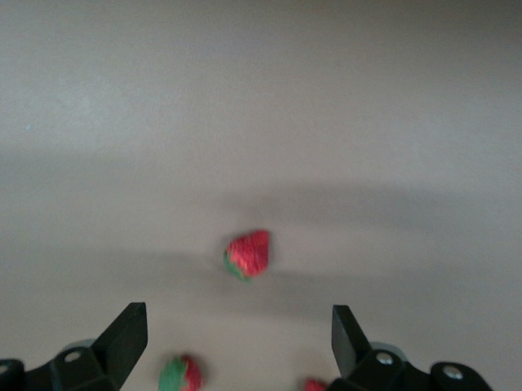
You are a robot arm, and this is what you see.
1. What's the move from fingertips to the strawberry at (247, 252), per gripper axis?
The move is 0.1 centimeters right, 1.6 centimeters up and 5.5 centimeters forward.
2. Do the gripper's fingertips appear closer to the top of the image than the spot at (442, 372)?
Yes.
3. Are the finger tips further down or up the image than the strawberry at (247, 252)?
The finger tips are further down in the image.
